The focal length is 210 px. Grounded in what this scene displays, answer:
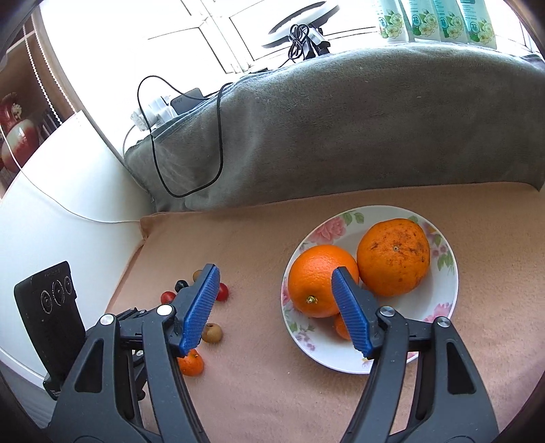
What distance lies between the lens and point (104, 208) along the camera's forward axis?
38.6cm

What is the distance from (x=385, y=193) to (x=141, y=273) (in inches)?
19.68

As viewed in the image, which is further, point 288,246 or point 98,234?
point 98,234

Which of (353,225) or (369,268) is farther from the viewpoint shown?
(353,225)

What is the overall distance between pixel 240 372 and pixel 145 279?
30.8cm

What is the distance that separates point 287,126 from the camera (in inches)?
8.46

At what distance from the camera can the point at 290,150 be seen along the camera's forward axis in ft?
0.780

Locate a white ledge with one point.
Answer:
(68, 204)

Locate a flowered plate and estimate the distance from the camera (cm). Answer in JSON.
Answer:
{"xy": [446, 289], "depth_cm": 13.3}

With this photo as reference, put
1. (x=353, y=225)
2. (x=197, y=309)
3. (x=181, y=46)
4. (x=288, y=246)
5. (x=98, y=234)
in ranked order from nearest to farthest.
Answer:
(x=197, y=309) < (x=353, y=225) < (x=288, y=246) < (x=98, y=234) < (x=181, y=46)

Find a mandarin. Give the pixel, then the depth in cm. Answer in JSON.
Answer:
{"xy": [191, 363], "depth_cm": 18.6}

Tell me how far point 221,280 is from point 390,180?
0.275 m

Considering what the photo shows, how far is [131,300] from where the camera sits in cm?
35.1

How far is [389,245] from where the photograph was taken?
6.20 inches

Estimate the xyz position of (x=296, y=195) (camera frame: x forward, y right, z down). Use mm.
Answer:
(307, 34, -30)

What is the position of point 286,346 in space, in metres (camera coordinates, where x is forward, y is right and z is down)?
(0.193, 0.013, 0.140)

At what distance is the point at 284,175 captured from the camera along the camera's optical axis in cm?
27.1

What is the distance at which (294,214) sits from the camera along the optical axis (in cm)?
31.0

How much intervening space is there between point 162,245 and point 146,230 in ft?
0.326

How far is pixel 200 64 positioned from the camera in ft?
2.356
